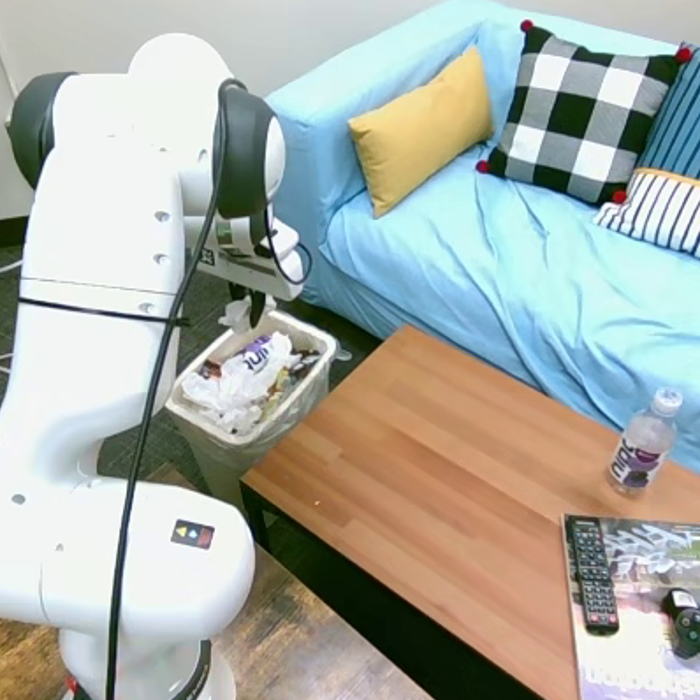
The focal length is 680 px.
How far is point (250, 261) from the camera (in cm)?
109.6
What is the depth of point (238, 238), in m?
0.938
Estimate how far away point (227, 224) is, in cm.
92.4
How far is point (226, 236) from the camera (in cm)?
93.5
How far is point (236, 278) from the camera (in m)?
1.134
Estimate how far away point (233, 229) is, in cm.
92.8
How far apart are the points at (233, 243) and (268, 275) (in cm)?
15.1
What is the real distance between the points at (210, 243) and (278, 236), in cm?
14.6
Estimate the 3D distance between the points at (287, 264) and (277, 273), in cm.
2.7
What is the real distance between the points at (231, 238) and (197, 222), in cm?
4.9
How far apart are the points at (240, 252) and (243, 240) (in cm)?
12.1
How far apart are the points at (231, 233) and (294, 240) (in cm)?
15.7
